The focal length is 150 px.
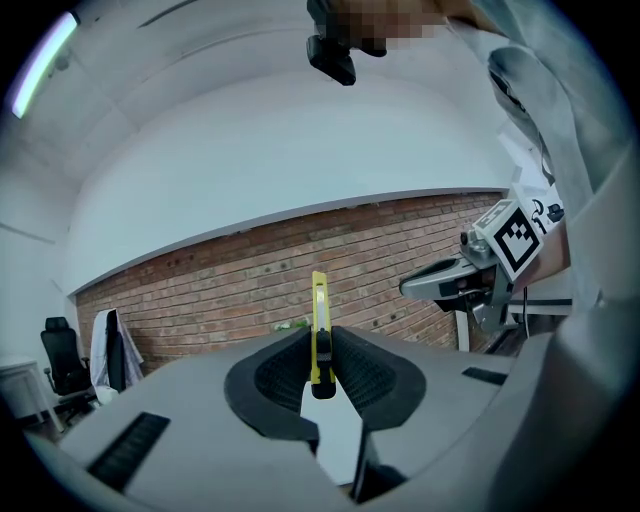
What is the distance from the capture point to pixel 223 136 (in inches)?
28.83

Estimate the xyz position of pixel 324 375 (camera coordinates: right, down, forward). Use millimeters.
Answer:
(2, 90, 94)

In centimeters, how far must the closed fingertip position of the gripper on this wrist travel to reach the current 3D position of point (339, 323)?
69.7

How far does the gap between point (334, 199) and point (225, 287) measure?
730 millimetres

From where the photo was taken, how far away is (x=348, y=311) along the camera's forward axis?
0.747 metres

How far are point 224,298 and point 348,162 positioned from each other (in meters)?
0.986

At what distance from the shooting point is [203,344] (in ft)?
2.137

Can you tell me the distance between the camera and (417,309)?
771 millimetres

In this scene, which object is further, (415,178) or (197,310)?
(415,178)

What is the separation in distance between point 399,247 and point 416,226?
21.3 cm

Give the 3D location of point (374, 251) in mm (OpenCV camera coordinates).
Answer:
(299, -12, 826)

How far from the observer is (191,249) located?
2.463 feet

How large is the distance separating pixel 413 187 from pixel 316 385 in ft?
3.256

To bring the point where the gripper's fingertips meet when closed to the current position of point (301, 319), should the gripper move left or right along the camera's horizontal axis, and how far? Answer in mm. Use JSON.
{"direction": "left", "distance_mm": 108}

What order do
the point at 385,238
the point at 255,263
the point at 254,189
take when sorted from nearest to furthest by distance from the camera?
the point at 254,189, the point at 255,263, the point at 385,238

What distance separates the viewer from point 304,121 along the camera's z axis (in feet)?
2.401

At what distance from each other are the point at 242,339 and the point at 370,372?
84.9 centimetres

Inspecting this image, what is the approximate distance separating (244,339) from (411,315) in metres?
0.928

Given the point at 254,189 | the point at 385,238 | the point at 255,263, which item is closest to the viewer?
the point at 254,189

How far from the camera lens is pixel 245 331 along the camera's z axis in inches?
27.10

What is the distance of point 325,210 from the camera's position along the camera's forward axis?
2.608 feet

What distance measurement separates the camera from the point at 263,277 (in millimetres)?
752

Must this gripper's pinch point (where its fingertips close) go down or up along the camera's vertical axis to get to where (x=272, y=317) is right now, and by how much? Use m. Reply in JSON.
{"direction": "down", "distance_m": 0.271}

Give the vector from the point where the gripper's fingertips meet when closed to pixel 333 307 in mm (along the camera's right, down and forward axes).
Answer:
(53, 222, 637)

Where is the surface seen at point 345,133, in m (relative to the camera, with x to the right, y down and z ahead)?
(0.139, -0.700, 0.738)

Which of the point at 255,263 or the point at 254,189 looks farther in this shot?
the point at 255,263

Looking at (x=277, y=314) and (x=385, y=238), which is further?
(x=385, y=238)
